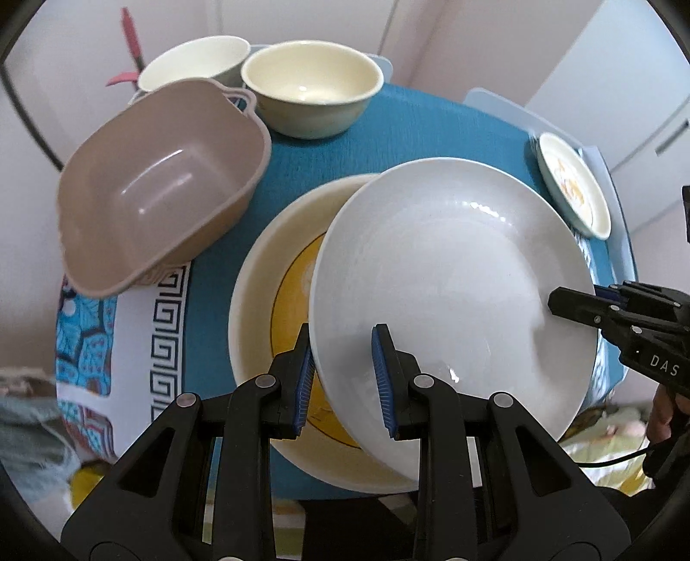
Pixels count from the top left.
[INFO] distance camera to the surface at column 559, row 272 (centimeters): 14.3
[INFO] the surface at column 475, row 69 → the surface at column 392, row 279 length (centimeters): 32.4
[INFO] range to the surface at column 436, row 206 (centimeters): 15.4
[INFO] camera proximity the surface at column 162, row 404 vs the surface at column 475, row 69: surface at column 162, row 404
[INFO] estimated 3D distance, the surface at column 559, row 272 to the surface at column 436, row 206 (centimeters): 10.5
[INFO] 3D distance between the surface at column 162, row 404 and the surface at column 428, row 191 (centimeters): 23.4
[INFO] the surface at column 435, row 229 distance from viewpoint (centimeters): 15.4
